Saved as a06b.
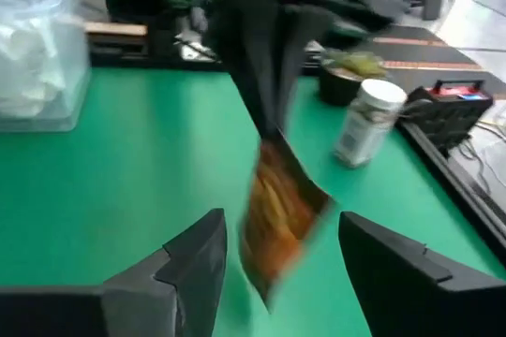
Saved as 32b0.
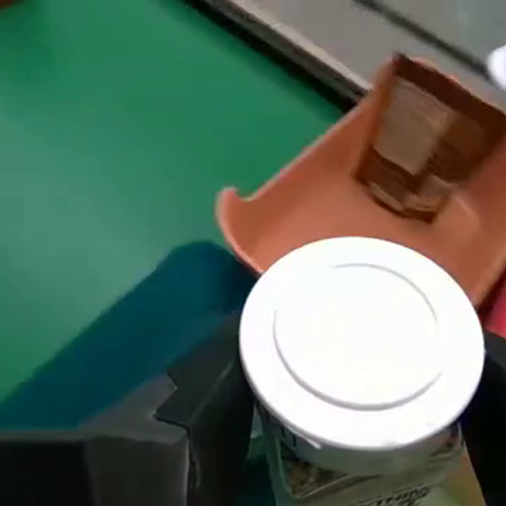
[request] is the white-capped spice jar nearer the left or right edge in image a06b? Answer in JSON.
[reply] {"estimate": "right"}
